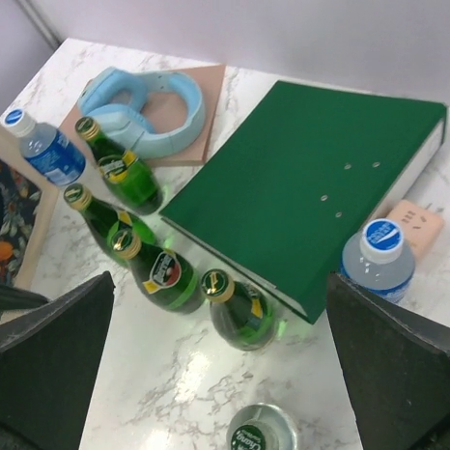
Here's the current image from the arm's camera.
Which way should the green-capped bottle near column 129, row 179 slide to reach the farther side edge of the photo, right or left?
[A] left
[B] right
Answer:
B
Shifting the dark green bottle cap near column 247, row 443 which way, left or right in the camera view, would widen the horizontal gap between it and the green-capped bottle near column 129, row 179?
[A] right
[B] left
Answer:
A
If they were exactly equal in size, which would fill less of the frame: the green-capped bottle near column 129, row 179 or the dark green bottle cap near column 247, row 443?
[A] the dark green bottle cap
[B] the green-capped bottle
Answer:
B
Which of the dark green bottle cap near column 247, row 443 or the green-capped bottle near column 129, row 179 could the wrist camera touch with a longer straight move?
[A] the green-capped bottle
[B] the dark green bottle cap
Answer:
A
